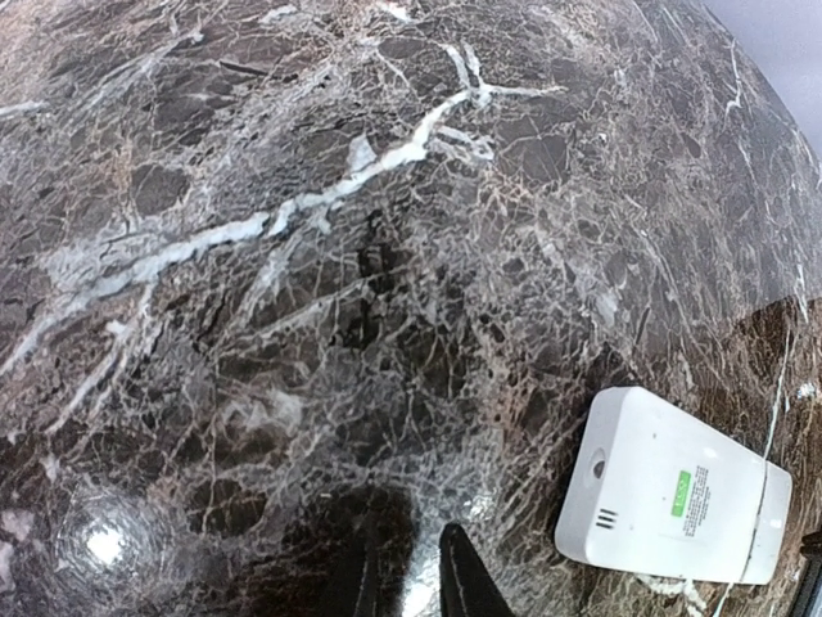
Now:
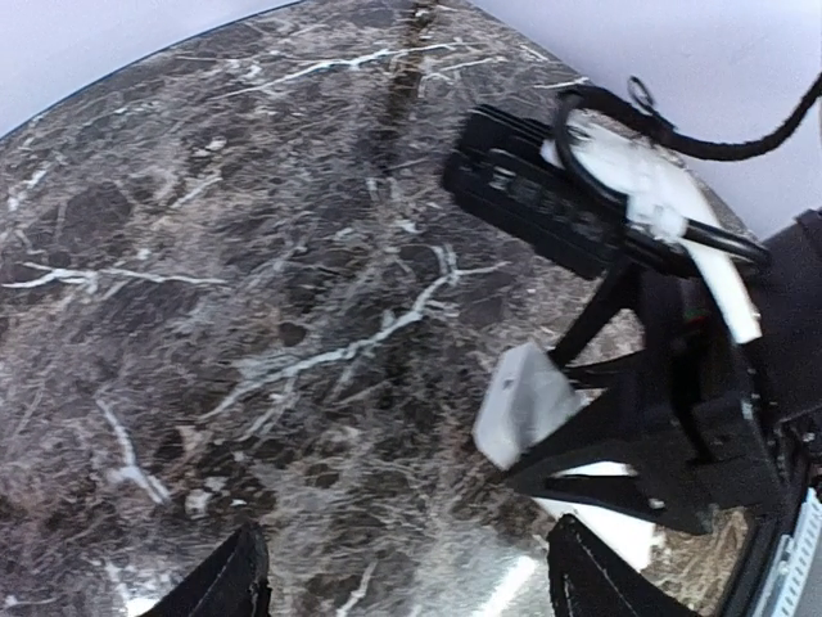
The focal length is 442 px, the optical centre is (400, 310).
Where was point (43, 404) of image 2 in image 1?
out of view
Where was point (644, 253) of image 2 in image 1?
moved
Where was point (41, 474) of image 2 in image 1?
out of view
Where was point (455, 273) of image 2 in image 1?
[483, 88]
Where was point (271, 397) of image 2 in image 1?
[108, 331]
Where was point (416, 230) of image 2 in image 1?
[412, 19]
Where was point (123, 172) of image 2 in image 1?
out of view
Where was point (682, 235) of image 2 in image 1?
moved
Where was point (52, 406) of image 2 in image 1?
out of view
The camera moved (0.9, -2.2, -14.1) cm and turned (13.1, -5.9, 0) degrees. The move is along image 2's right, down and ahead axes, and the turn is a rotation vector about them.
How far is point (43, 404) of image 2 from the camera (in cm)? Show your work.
Same point in image 1: out of view, so can't triangulate
Depth by eye ≈ 19.8 cm
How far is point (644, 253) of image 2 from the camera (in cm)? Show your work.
Same point in image 1: it moved, so can't triangulate
Depth by eye ≈ 10.0 cm
